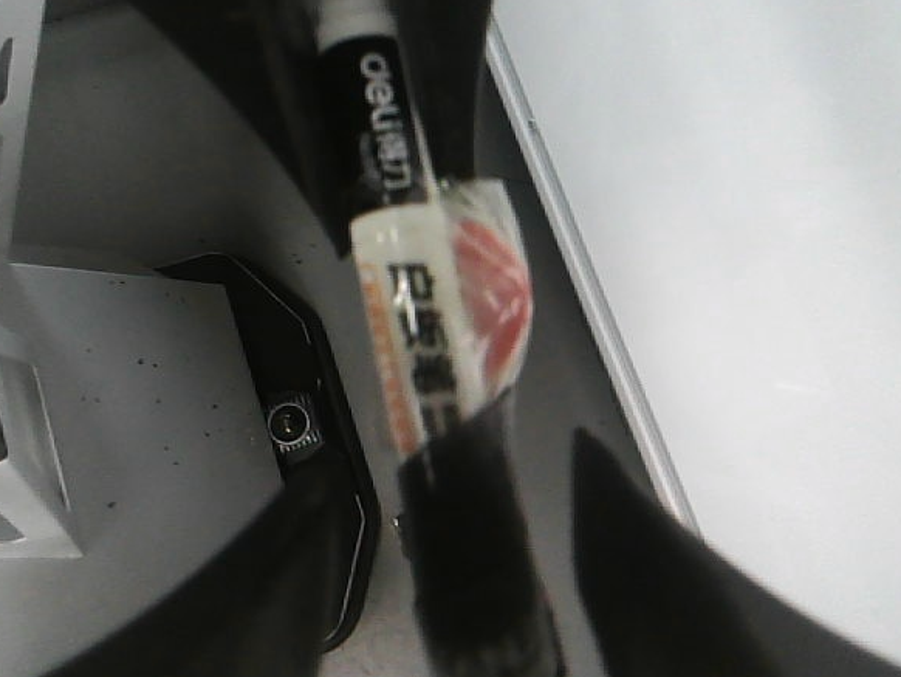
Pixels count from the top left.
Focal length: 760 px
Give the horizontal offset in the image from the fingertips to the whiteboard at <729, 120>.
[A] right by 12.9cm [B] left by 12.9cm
A
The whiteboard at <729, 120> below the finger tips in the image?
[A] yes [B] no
B
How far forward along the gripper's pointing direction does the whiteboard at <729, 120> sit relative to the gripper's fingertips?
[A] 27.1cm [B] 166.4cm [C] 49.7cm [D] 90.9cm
A
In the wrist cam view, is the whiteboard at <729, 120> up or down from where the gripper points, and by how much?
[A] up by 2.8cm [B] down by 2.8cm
A
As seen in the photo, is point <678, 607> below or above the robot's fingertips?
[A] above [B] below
B
